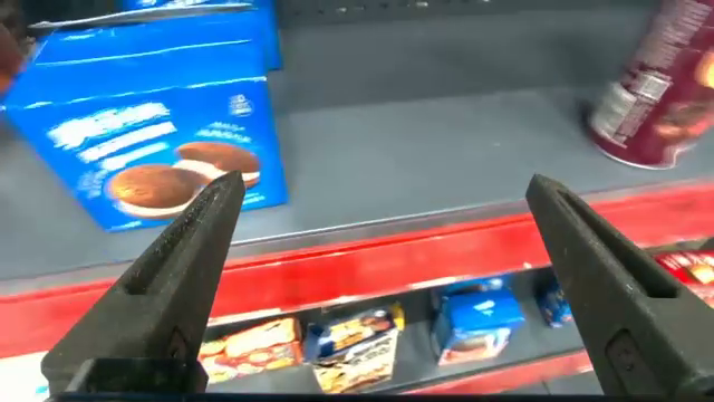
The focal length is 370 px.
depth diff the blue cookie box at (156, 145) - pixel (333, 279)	-0.040 meters.
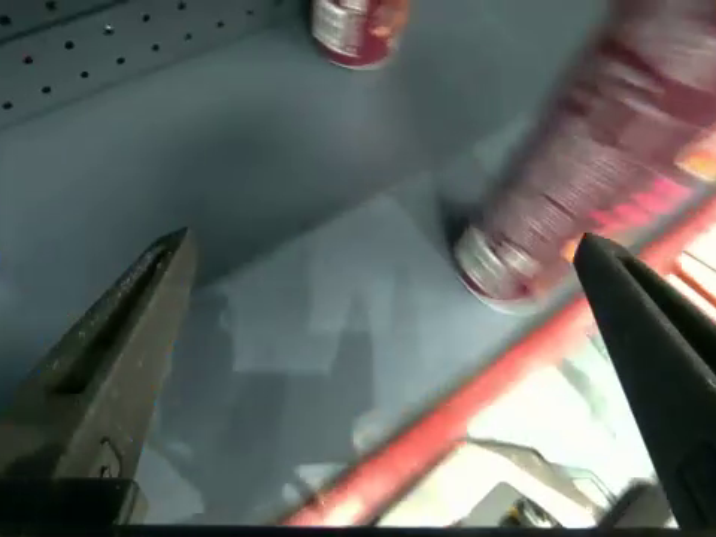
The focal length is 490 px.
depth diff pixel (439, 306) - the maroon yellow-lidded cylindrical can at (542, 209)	0.063 meters.
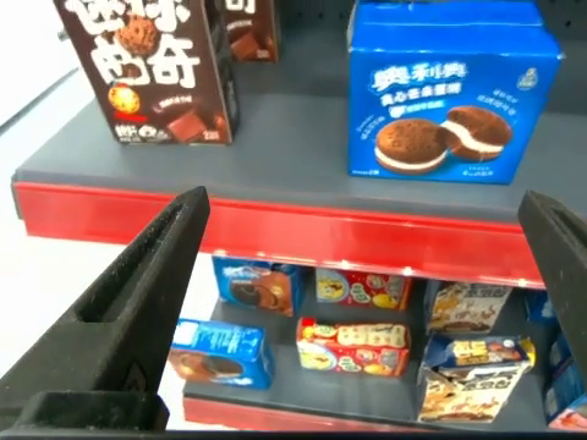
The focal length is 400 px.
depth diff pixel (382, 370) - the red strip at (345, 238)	0.299 meters.
